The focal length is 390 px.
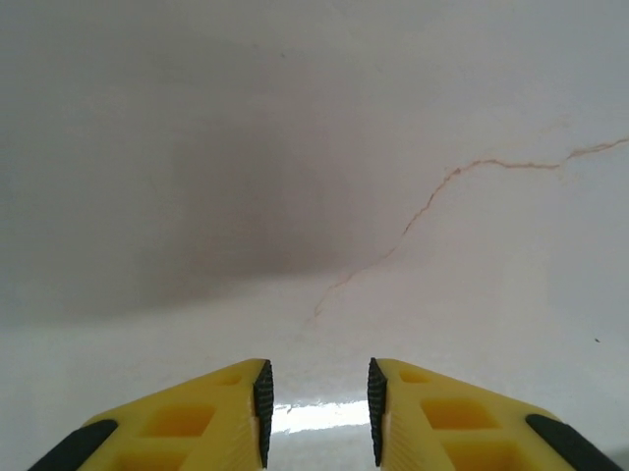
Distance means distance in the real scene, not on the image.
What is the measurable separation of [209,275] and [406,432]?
7.1 cm

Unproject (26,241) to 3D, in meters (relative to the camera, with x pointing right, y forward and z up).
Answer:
(-0.075, 0.100, -0.002)

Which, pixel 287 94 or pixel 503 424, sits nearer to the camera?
pixel 503 424

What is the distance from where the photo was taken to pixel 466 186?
12.4cm

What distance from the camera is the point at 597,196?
0.14 metres

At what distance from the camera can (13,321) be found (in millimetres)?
102

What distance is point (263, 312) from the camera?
4.59 inches

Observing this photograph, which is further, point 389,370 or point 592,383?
point 592,383

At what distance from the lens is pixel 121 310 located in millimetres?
108

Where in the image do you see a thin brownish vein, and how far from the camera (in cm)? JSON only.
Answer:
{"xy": [442, 187], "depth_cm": 12.2}

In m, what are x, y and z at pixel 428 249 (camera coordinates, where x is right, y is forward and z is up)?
(0.037, 0.125, -0.005)

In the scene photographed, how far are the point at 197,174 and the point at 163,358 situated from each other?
55mm

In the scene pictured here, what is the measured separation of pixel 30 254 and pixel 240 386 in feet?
0.23

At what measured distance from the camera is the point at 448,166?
121 mm

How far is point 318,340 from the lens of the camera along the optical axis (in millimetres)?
122

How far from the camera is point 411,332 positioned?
0.422 feet

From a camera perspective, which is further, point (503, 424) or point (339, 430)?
point (339, 430)

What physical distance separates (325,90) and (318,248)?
0.05 meters
